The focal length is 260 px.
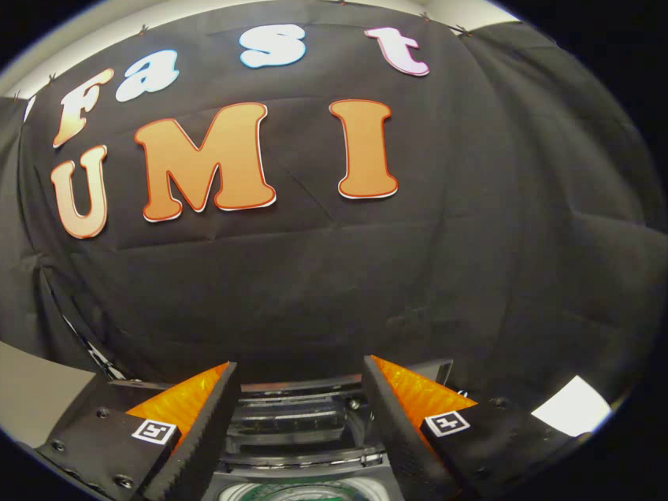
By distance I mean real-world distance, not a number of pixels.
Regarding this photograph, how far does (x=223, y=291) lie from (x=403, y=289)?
54.4 cm

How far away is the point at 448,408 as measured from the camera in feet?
0.267

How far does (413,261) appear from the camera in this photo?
753mm

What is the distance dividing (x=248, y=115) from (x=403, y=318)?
2.745ft

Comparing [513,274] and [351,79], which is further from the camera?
[513,274]

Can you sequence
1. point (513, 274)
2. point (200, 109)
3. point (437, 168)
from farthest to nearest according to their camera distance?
point (513, 274), point (437, 168), point (200, 109)

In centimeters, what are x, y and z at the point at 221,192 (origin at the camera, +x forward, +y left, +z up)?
(61.9, 29.0, 17.9)

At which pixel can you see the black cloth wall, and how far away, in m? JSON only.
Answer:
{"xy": [291, 283], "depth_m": 0.713}

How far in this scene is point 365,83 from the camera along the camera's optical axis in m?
0.615

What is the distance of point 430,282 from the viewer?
78.1 centimetres

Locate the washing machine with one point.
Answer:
(291, 433)

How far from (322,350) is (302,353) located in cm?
6.6

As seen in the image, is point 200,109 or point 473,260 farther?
point 473,260

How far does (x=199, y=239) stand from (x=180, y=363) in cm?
59.1

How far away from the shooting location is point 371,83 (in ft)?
2.026

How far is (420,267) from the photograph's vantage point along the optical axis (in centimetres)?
76.2

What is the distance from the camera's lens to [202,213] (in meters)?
0.625

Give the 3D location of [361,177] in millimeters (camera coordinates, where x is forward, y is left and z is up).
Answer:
(669, -79, 224)

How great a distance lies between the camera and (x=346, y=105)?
0.618 metres
